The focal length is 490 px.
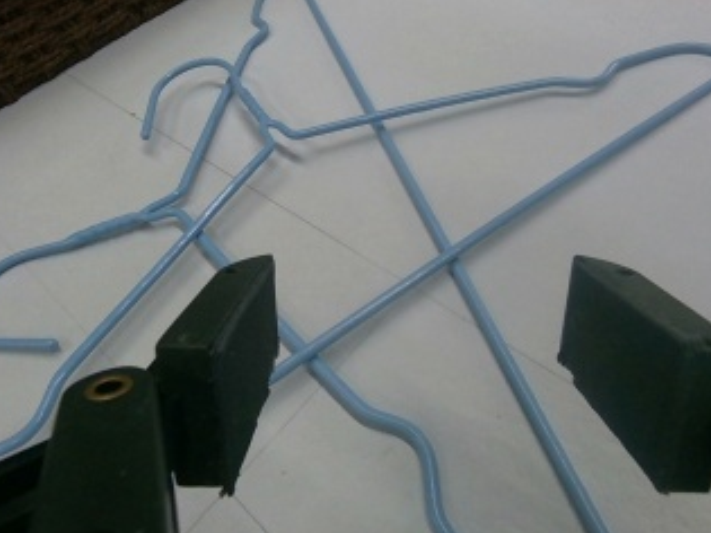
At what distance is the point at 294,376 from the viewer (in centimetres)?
17.2

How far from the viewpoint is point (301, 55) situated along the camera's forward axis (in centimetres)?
29.2

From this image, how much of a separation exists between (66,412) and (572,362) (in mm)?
85

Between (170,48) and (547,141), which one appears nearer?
(547,141)

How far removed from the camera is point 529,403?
151mm

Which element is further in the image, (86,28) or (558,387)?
(86,28)

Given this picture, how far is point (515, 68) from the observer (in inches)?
9.95

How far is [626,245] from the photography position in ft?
0.589

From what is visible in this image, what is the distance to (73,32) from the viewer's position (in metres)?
0.316

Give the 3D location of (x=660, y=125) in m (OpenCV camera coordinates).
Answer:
(0.136, -0.063, 0.212)

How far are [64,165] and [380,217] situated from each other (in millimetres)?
177

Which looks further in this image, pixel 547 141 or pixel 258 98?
pixel 258 98

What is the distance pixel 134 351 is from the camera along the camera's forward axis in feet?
0.620

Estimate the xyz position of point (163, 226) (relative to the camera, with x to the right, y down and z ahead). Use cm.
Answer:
(-8.6, -1.8, 22.5)

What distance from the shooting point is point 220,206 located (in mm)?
223

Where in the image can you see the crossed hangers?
(452, 254)

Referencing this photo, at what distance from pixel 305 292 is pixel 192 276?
0.164 feet

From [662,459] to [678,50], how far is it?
247mm
